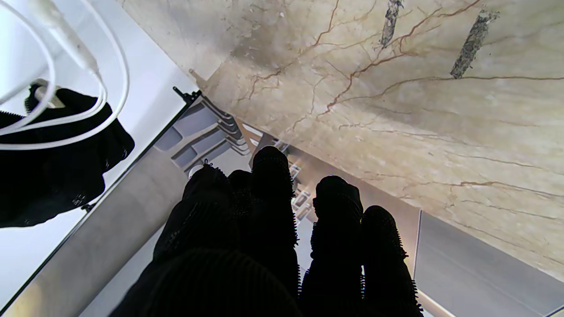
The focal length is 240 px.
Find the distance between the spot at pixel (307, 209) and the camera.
55.4 cm

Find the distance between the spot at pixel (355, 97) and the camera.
27.3 cm

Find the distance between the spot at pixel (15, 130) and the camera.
12.1 cm

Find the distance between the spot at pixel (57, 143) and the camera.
12.6 cm

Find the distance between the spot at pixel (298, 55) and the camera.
27.9 cm

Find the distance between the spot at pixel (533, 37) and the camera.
12.2 cm

